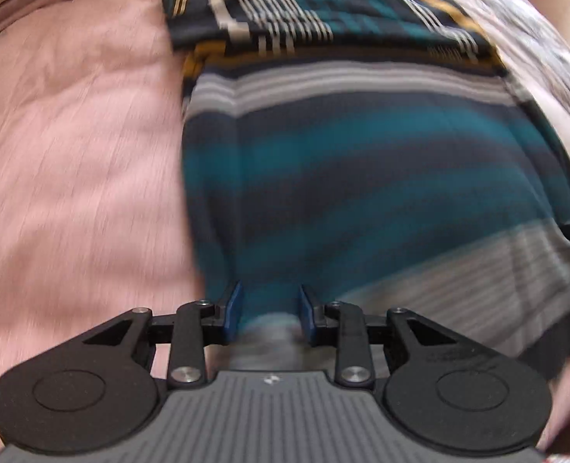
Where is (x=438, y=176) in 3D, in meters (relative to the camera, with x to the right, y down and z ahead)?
(0.103, -0.036, 0.174)

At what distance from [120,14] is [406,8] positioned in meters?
0.373

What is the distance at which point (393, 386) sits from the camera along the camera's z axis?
56 mm

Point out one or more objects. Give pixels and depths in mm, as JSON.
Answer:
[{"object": "striped garment", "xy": [356, 162], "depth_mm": 174}]

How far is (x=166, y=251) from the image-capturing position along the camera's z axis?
0.510 feet

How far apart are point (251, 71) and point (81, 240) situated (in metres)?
0.183

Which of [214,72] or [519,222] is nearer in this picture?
[519,222]

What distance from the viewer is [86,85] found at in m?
0.207

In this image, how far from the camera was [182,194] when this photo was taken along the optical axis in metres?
0.169

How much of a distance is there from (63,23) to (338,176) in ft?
1.509

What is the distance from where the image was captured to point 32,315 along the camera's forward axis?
0.426 feet

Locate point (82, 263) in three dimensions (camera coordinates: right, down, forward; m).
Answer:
(-0.124, 0.021, 0.146)

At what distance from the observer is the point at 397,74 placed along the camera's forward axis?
223 millimetres

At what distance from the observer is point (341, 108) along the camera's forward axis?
0.194m

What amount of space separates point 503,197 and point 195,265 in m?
0.221

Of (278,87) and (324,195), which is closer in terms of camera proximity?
(324,195)

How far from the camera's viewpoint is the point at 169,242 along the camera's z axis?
0.158 meters
